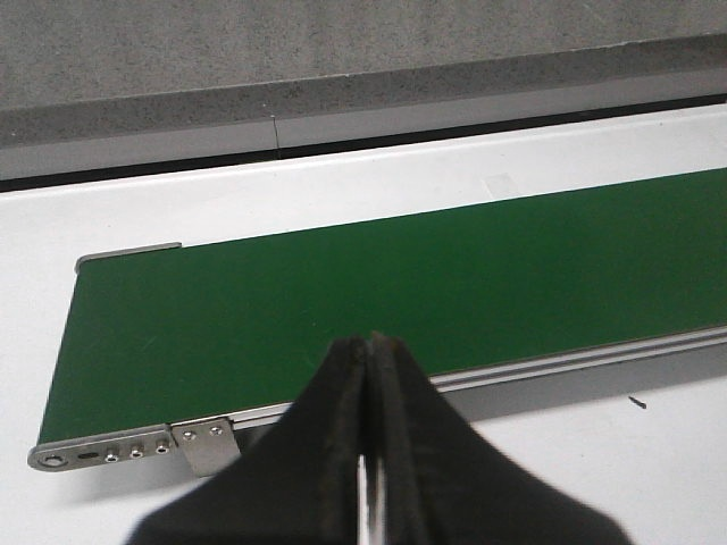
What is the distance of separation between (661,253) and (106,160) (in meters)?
0.534

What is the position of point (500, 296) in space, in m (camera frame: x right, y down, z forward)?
(0.095, 0.035, 0.388)

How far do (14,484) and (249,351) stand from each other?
18.3 centimetres

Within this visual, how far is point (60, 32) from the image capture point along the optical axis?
59.6 centimetres

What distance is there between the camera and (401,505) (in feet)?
0.229

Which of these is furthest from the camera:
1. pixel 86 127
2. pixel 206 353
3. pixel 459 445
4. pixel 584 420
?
pixel 86 127

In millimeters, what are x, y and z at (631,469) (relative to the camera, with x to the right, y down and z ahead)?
(176, 147, 371)

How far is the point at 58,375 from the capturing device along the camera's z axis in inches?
13.90

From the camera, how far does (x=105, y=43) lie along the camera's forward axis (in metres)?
0.609

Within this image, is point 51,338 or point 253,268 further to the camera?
point 51,338

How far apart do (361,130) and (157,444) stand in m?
0.399

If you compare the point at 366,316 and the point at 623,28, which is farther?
the point at 623,28

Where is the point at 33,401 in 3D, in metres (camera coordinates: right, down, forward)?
(-0.245, 0.114, 0.416)

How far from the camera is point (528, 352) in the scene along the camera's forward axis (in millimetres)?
355

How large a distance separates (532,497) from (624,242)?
398mm

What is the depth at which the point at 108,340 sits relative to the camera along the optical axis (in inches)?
14.61

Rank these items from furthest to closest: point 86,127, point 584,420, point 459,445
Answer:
point 86,127, point 584,420, point 459,445

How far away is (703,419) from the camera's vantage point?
0.393 meters

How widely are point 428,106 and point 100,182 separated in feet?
1.187

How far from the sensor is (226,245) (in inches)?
16.98

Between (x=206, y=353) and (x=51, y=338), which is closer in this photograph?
(x=206, y=353)

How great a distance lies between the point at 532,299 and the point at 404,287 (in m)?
0.088

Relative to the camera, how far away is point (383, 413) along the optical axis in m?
0.091
